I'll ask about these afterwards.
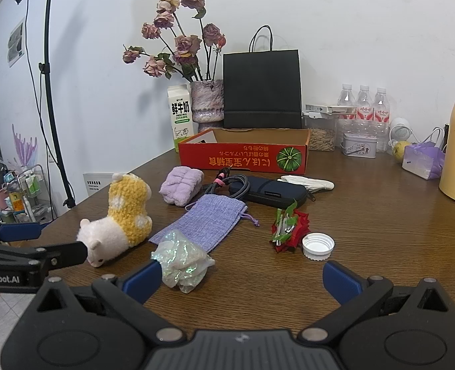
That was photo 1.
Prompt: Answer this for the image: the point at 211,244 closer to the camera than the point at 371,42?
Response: yep

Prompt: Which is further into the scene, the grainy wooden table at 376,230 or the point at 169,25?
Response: The point at 169,25 is the more distant one.

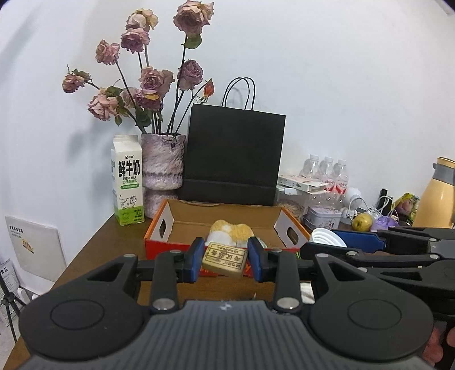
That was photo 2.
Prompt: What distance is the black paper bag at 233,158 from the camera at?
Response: It's roughly 0.557 metres from the lens.

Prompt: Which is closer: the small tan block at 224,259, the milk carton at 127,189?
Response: The small tan block, I think.

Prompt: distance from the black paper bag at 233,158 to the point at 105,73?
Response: The distance is about 0.524 metres.

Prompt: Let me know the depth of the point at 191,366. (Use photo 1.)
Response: Depth: 0.042 metres.

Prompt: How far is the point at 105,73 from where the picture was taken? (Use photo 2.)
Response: 0.547 metres.

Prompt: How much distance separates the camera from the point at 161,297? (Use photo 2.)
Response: 0.062 metres, roughly.

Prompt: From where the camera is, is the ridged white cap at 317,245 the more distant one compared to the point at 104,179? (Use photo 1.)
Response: nope

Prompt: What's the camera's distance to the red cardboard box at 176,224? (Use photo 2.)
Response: I'd say 0.565 metres.

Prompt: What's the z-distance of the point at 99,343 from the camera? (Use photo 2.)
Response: Approximately 0.036 metres.

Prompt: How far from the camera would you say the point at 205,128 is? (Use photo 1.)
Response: It's about 0.850 metres away.

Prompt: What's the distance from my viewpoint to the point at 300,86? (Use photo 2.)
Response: Roughly 0.620 metres from the viewpoint.

